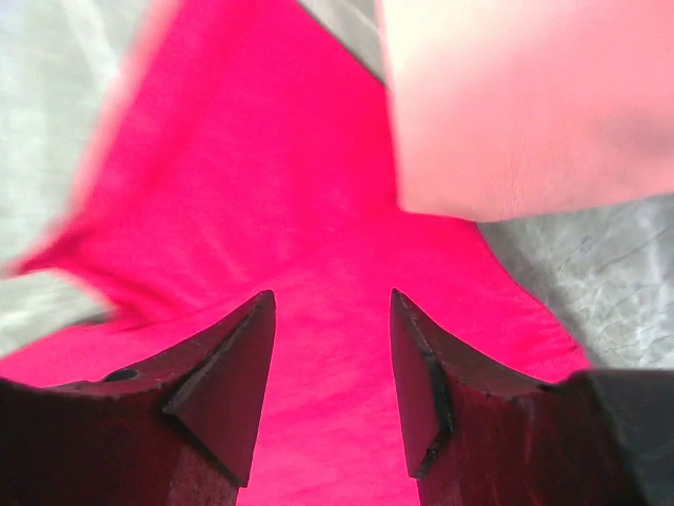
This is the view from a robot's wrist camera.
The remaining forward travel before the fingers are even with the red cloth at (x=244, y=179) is 75 mm.
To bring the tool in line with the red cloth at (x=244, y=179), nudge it left.
